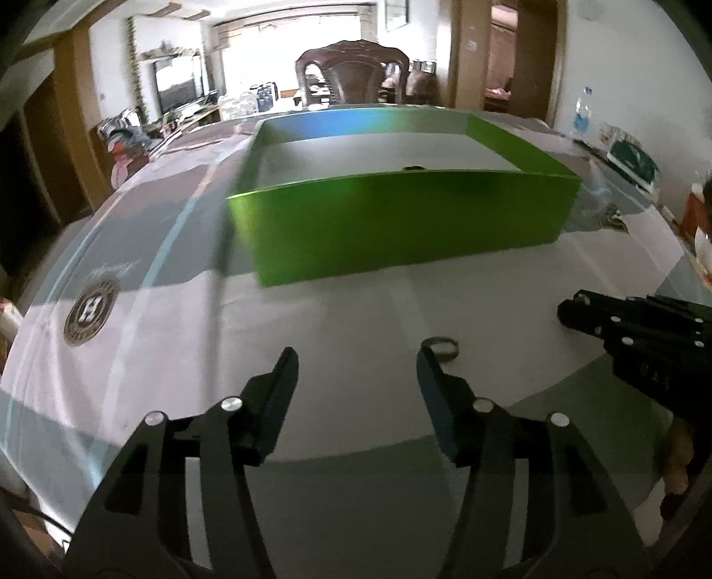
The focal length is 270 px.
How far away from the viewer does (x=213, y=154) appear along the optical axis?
39.9 centimetres

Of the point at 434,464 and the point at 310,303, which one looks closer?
the point at 434,464

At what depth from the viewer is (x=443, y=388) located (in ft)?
0.276

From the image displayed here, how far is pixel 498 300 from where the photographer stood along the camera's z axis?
6.63 inches

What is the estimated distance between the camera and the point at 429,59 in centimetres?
203.1

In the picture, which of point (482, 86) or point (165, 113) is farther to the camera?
point (165, 113)

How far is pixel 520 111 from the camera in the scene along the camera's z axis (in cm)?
231.8

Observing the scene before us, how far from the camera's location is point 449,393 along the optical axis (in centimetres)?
8.1

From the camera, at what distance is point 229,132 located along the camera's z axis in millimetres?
495

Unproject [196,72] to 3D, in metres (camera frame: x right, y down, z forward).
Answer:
(-2.810, -3.706, 3.121)

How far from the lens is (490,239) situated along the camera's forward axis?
7.55 inches

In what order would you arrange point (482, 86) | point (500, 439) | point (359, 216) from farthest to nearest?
1. point (482, 86)
2. point (359, 216)
3. point (500, 439)

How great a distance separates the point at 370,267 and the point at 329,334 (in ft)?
0.185

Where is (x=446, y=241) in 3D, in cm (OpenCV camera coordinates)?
(6.3, -2.9, 18.3)

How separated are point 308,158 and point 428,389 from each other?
0.284 m

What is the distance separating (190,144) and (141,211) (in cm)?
30.1

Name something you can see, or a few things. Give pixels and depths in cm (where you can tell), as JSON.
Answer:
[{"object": "round logo", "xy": [91, 310]}, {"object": "small ring", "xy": [441, 348]}, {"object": "green open box", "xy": [401, 227], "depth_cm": 16.6}]

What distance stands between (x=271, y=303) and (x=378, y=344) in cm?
7.3
